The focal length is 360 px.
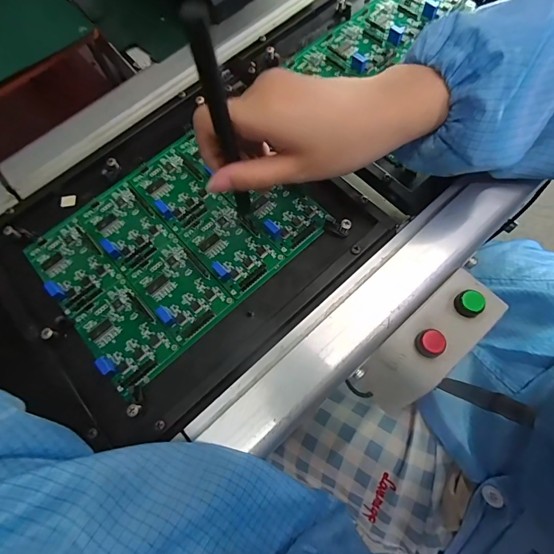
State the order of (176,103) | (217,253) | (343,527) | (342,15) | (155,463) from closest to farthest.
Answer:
(155,463), (343,527), (217,253), (176,103), (342,15)

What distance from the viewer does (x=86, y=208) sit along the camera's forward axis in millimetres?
303

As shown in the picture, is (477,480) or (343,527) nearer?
(343,527)

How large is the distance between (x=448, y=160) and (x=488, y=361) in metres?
0.289

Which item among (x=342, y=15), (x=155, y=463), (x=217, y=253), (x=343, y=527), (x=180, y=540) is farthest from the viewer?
(x=342, y=15)

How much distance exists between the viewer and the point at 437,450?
0.401 m

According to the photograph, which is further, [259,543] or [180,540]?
[259,543]

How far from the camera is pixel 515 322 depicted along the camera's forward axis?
16.60 inches

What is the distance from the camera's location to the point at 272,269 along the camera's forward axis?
0.897 ft

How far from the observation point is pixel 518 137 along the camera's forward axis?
0.709ft

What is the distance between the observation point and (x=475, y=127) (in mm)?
199

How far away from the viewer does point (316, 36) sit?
36.5cm

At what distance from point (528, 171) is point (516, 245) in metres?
0.261

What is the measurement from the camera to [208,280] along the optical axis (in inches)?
10.75

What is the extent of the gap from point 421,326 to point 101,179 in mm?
288

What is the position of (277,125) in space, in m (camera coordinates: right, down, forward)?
(0.000, -0.083, 0.194)

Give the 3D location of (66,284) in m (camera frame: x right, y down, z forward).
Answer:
(-0.165, 0.006, 0.279)

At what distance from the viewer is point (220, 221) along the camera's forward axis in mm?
291

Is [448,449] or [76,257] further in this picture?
[448,449]

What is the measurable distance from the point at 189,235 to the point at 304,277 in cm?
10.0

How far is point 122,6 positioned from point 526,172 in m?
0.424

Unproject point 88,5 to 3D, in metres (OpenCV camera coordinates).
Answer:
(-0.199, -0.286, 0.375)

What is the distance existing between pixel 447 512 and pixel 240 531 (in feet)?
0.966
